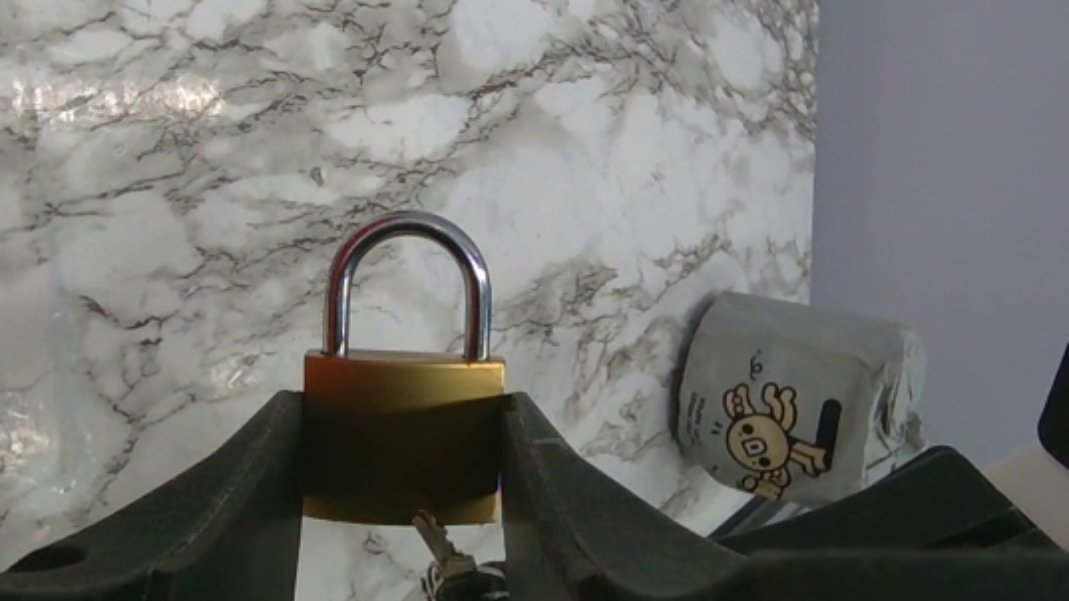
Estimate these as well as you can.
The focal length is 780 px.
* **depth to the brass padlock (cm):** 14
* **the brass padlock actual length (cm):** 6
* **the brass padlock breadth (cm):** 4
